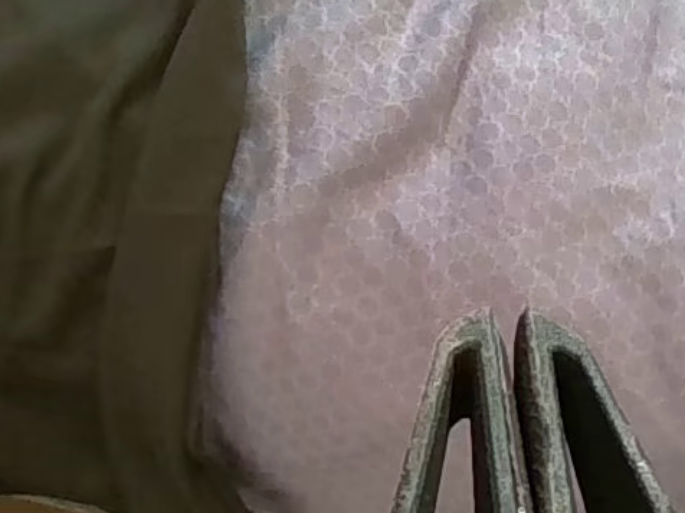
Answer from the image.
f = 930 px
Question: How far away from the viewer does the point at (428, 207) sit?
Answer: ~291 mm.

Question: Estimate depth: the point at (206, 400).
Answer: ~310 mm.

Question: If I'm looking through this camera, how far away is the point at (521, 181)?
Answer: ~293 mm.

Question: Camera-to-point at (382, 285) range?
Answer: ~289 mm.

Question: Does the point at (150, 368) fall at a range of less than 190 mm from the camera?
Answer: Nope.

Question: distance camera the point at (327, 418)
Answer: ~298 mm.

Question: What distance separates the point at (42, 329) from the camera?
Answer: ~303 mm.

